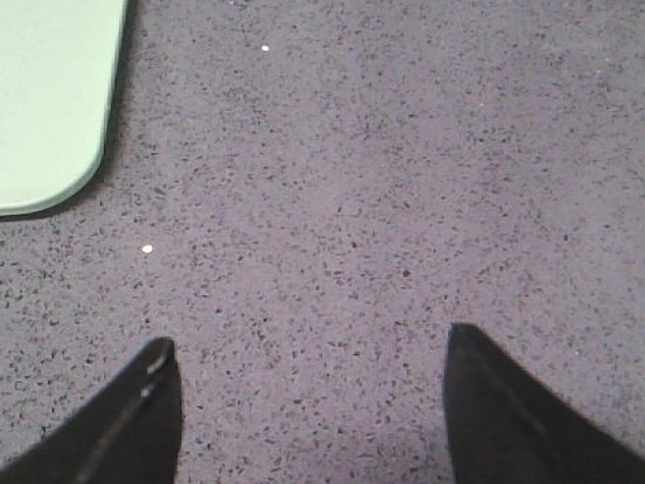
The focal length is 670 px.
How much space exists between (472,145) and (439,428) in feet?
0.473

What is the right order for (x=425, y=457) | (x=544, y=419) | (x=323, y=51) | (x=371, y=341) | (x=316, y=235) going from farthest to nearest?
1. (x=323, y=51)
2. (x=316, y=235)
3. (x=371, y=341)
4. (x=425, y=457)
5. (x=544, y=419)

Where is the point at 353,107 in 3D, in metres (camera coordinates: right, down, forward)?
(0.016, -0.072, 0.354)

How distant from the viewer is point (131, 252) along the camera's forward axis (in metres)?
0.309

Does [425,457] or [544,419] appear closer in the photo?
[544,419]

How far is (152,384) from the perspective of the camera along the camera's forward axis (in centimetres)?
9.5

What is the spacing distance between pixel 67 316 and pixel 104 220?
50 mm

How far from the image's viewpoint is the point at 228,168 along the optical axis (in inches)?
13.15

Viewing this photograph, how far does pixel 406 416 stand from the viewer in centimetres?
26.5

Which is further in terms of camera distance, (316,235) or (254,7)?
(254,7)

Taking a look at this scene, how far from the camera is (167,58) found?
0.381 metres

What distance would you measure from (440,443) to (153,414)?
0.185 metres

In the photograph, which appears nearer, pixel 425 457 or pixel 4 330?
pixel 425 457

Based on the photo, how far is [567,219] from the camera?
1.022ft

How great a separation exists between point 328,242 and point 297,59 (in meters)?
0.125

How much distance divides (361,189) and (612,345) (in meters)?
0.127

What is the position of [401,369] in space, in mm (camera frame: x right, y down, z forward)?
(31, 51, 274)

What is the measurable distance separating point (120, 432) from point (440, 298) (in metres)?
0.221

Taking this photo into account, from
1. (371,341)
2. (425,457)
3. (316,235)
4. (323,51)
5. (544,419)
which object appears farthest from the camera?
(323,51)

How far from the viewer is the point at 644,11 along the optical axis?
388 millimetres

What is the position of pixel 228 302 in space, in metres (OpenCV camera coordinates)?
(-0.041, 0.026, 0.293)

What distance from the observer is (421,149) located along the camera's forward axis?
1.105 ft

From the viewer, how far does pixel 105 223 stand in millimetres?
318
